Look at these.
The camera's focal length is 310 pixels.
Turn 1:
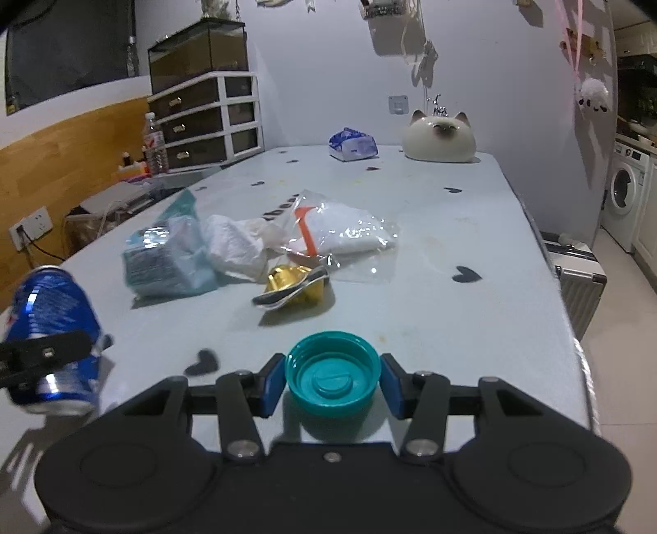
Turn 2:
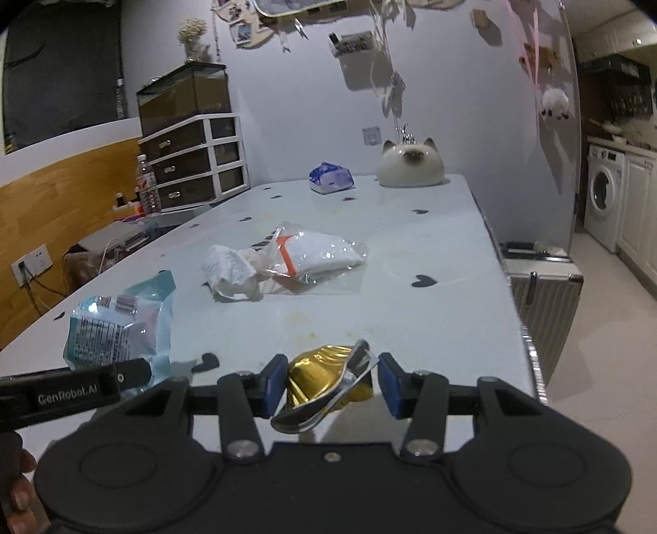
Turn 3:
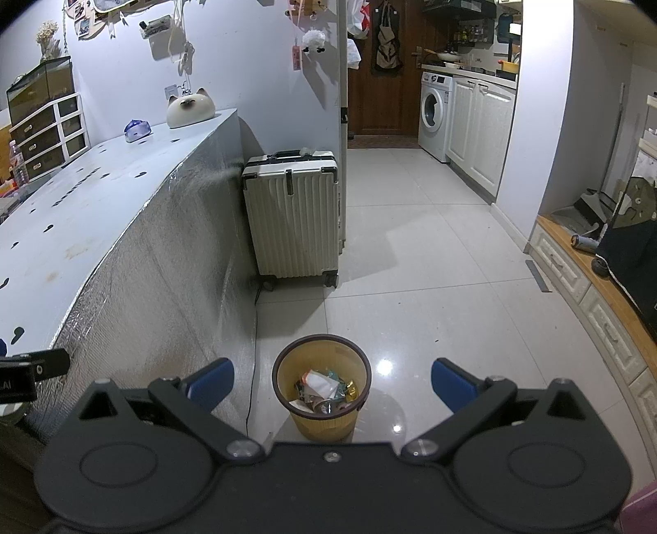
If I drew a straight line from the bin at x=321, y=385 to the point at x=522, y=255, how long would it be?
1.371 m
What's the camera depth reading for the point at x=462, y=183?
2.191 m
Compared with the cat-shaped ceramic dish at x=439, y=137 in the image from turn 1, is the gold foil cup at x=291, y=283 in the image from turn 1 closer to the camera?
Yes
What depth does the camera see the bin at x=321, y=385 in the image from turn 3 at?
0.801 m
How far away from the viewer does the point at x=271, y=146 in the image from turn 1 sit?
0.960 m
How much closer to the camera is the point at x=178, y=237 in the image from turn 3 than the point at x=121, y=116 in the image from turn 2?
0.496 m
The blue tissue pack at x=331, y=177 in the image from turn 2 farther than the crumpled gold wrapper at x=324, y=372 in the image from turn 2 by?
0.594 m
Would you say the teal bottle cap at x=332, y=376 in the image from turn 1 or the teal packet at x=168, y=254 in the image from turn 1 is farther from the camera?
The teal packet
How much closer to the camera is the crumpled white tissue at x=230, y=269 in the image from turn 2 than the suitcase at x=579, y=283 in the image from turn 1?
0.264 m
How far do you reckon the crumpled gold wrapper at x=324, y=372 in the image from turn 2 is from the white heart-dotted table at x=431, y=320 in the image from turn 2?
0.147 m
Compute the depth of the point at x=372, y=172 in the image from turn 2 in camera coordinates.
0.912 m
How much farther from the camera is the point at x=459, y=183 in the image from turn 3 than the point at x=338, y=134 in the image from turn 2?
1.311 m
